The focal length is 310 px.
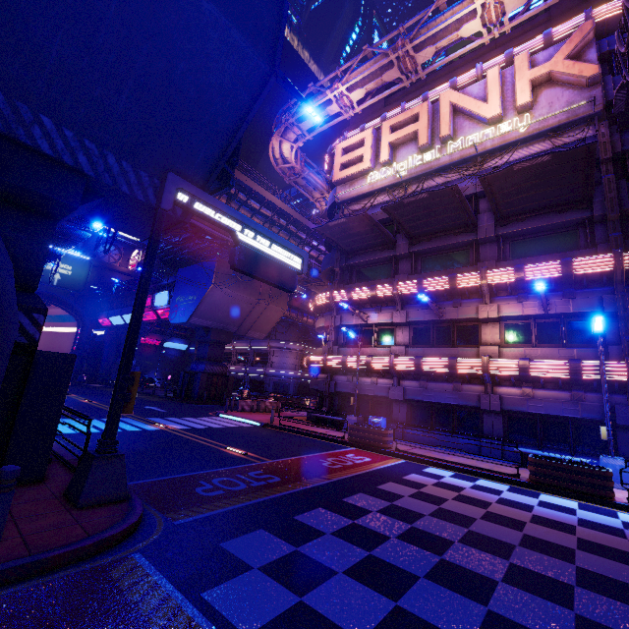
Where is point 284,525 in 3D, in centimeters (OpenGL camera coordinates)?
(-59, -417, -621)

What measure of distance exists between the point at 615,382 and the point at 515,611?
41.9 feet

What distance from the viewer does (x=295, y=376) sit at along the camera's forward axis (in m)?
50.9

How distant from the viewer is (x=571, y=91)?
15.8 m

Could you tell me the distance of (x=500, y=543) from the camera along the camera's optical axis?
6363 mm

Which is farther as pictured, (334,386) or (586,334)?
(334,386)

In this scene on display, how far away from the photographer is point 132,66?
23.4 ft

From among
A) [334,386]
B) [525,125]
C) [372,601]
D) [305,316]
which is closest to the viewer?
[372,601]

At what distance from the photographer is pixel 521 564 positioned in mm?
5613

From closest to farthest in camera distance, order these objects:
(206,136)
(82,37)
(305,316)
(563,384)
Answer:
(82,37) < (206,136) < (563,384) < (305,316)

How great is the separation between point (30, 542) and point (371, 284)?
1998 centimetres

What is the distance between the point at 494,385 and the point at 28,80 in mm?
19722

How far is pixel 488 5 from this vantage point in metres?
17.8

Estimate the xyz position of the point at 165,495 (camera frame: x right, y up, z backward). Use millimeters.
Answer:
(-3353, -4083, -7082)

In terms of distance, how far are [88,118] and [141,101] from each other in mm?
1239

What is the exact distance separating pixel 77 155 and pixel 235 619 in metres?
9.74

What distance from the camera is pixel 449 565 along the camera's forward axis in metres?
5.33

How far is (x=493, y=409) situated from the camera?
51.1 ft

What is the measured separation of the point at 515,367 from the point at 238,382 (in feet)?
160

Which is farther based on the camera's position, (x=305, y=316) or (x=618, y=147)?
(x=305, y=316)

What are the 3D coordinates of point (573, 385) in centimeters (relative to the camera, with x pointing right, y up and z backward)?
(1157, -318, -1405)

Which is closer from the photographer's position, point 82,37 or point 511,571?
point 511,571

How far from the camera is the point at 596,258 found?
45.5 feet
